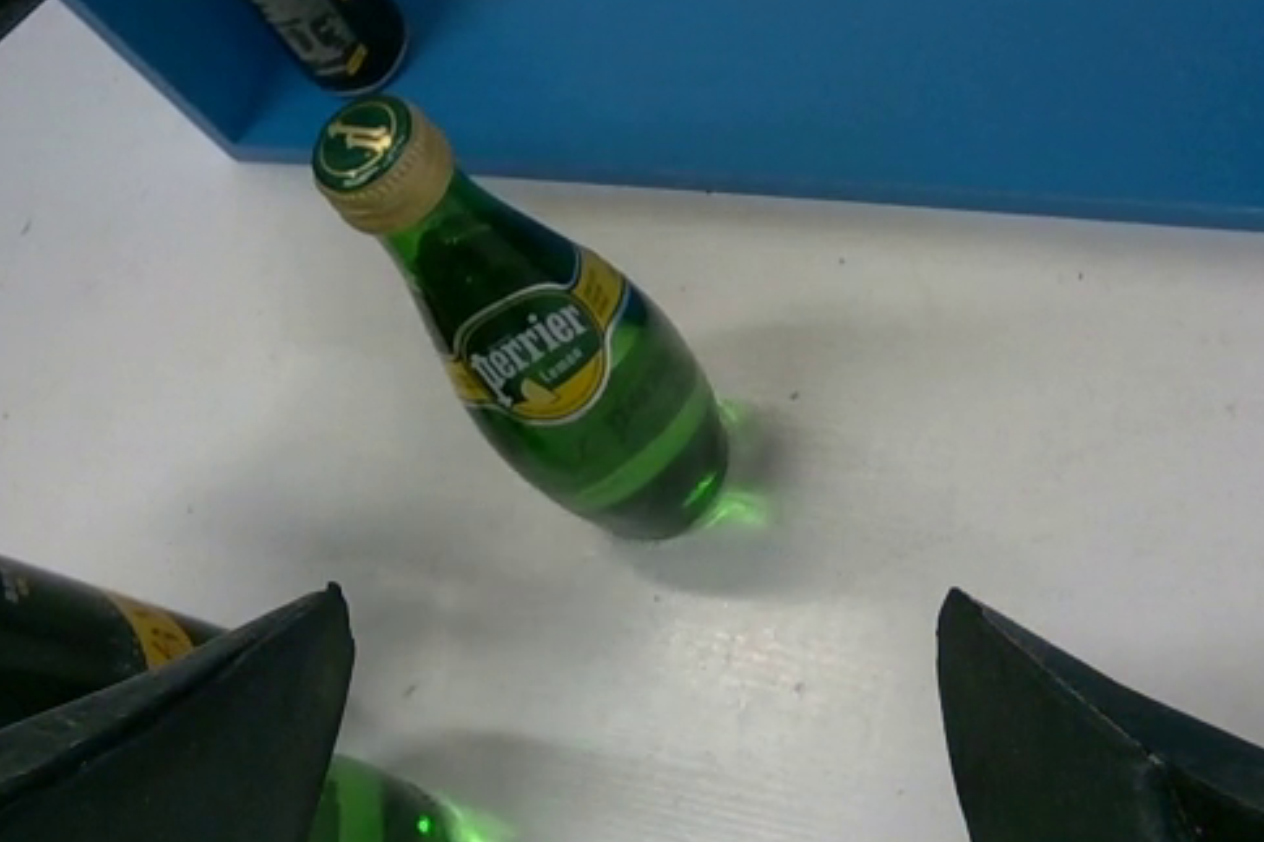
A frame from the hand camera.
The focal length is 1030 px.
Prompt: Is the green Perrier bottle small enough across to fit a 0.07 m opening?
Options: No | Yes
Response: Yes

